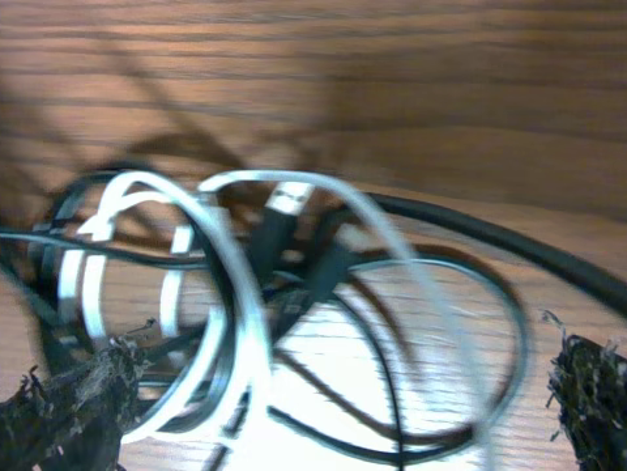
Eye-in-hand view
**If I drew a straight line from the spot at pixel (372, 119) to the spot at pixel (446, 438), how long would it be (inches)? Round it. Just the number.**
5

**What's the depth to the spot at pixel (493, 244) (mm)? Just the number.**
143

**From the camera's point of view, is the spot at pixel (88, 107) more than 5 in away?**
Yes.

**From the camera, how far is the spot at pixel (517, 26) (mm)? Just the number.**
136

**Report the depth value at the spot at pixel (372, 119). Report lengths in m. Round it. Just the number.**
0.15

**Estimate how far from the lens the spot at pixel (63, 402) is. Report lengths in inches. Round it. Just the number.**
3

